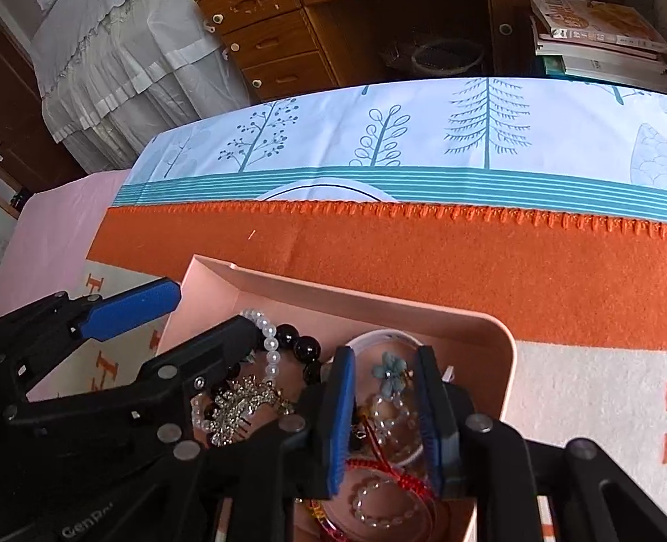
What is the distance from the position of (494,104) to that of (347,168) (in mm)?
126

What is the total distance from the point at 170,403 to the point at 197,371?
0.02m

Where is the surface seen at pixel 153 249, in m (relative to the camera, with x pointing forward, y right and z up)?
(0.304, -0.175, 0.020)

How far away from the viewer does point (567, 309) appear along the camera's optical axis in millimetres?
148

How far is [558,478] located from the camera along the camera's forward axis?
56 millimetres

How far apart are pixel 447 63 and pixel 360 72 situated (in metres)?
0.31

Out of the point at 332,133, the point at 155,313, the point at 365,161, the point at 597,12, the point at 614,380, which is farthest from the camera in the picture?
the point at 597,12

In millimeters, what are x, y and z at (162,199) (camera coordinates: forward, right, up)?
(340, -188, 75)

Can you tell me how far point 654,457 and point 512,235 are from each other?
0.15 metres

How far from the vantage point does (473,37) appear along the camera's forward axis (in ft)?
3.07

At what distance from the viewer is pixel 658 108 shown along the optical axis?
0.17 m

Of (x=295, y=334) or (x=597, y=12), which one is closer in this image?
(x=295, y=334)

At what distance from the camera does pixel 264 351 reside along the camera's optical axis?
187 millimetres

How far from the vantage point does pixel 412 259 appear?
19.6 cm

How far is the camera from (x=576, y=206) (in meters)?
0.17

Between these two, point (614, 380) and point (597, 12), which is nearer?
point (614, 380)

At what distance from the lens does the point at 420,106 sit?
25.4 cm

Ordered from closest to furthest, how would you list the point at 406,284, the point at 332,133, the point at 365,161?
the point at 406,284
the point at 365,161
the point at 332,133

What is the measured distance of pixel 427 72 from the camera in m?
0.92

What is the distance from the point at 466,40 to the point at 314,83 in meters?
0.55

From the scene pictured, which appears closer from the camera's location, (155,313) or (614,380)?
(614,380)

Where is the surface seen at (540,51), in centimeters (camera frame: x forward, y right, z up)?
(45.1, 35.5, 40.0)

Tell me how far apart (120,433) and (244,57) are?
122.0cm
